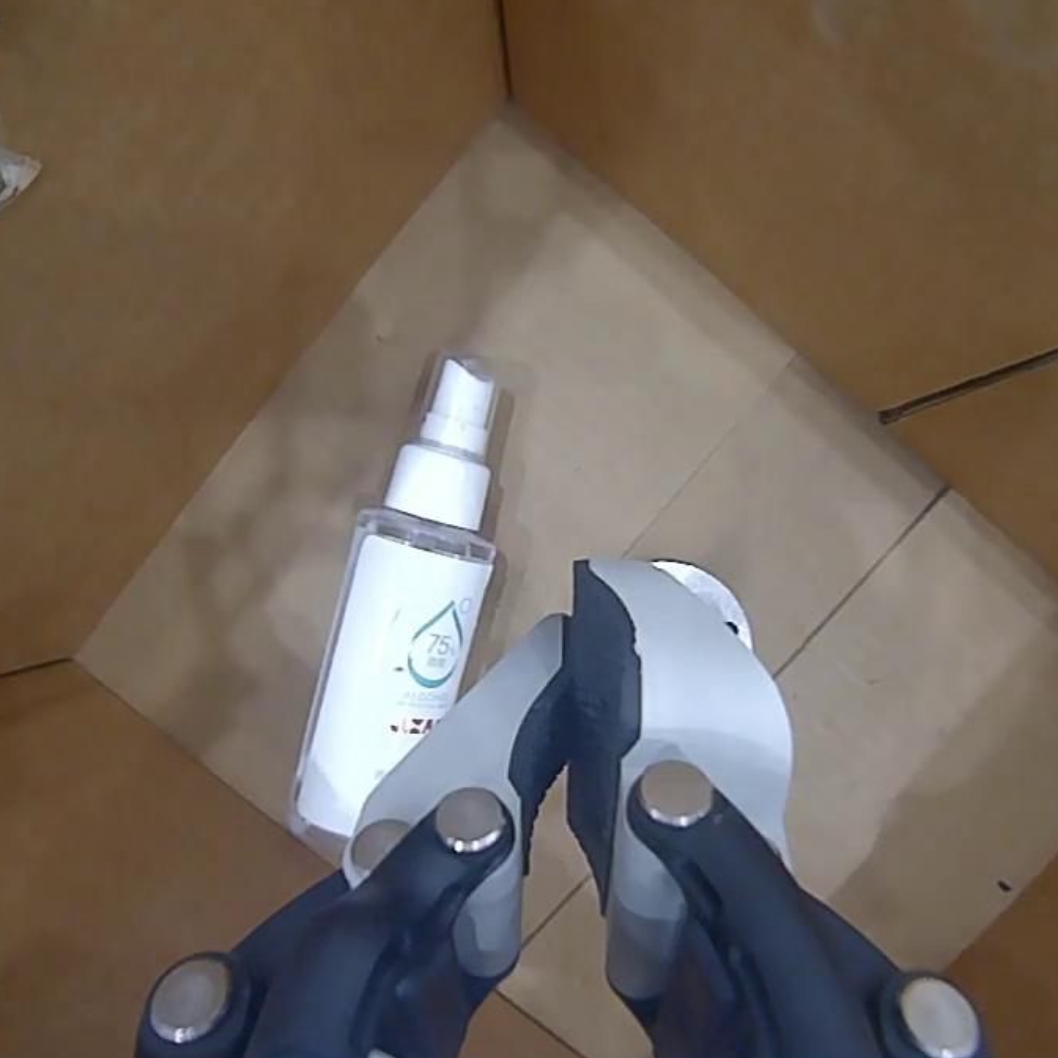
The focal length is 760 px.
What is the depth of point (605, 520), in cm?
23.2
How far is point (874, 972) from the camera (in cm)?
7.3
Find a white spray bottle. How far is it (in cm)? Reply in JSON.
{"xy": [416, 577], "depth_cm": 19.3}
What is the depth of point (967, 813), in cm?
24.5
